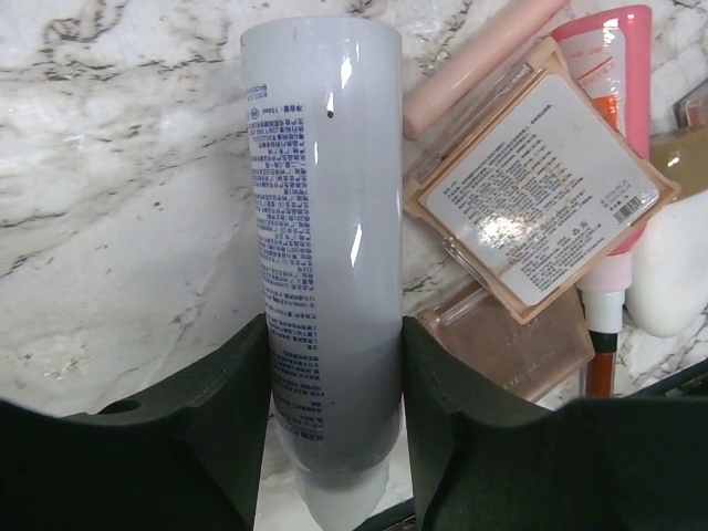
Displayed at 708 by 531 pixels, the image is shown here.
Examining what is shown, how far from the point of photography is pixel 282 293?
0.384ft

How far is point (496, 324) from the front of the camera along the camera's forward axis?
0.588 ft

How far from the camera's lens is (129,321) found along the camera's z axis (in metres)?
0.139

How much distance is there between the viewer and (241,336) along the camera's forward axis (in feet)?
0.392

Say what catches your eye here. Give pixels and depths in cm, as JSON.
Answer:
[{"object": "white tube", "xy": [322, 199], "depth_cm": 10.7}, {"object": "square palette", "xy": [539, 188], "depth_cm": 14.7}]

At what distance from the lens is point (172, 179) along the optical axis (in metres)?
0.134

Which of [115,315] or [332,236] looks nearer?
[332,236]

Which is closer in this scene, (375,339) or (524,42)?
(375,339)

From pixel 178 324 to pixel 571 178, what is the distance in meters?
0.140

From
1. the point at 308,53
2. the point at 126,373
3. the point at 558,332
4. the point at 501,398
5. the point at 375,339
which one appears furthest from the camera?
the point at 558,332

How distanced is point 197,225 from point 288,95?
2.29 inches

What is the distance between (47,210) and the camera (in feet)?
0.407

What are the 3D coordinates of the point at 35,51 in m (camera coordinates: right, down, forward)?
(-0.086, -0.059, 0.115)

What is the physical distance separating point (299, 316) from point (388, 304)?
0.083ft

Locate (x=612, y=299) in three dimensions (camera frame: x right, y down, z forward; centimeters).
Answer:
(10.7, 1.2, 18.0)

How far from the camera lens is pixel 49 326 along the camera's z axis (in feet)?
0.430

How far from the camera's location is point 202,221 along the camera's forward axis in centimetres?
14.0

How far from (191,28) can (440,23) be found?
84 mm
